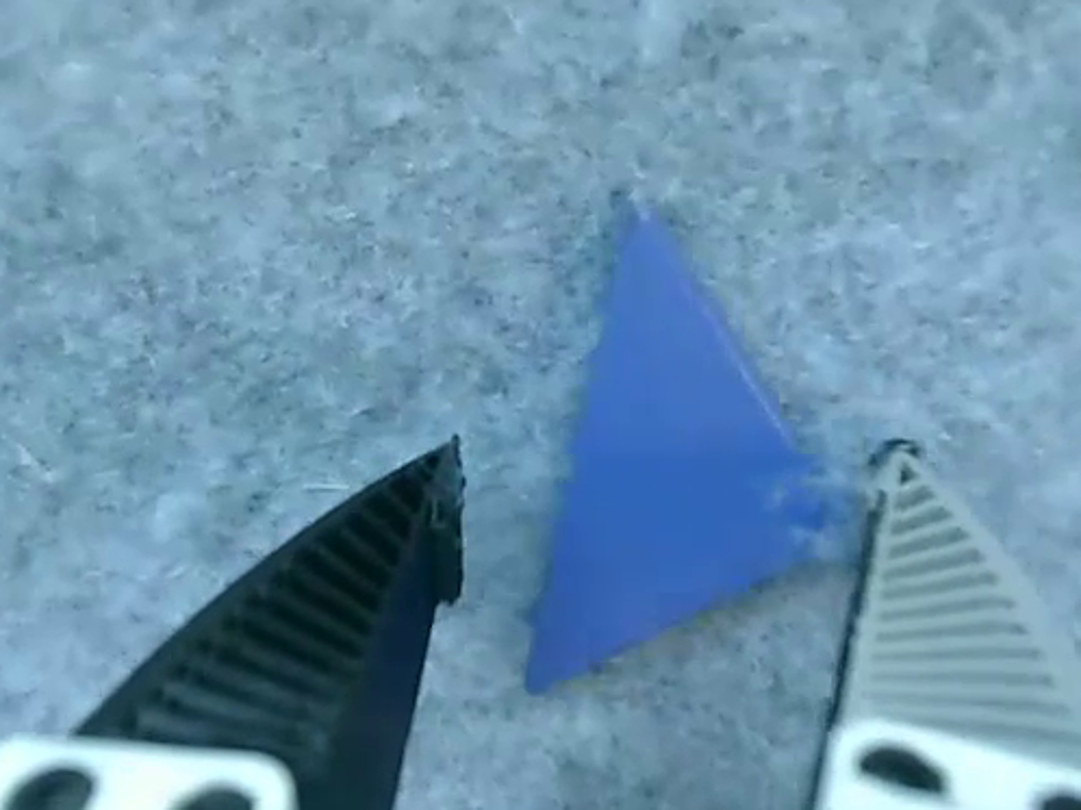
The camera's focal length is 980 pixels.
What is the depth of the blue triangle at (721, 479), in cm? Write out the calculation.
True size ≈ 3.5 cm
Edges: (572, 446), (852, 509)
Apparent size = sqrt((852 - 572)^2 + (509 - 446)^2) = 287 px
Depth = focal length * true size / apparent size = 980 * 3.5 / 287 = 12.0 cm
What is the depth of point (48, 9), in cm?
11.6
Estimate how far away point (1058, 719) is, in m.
0.08
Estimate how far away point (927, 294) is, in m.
0.11
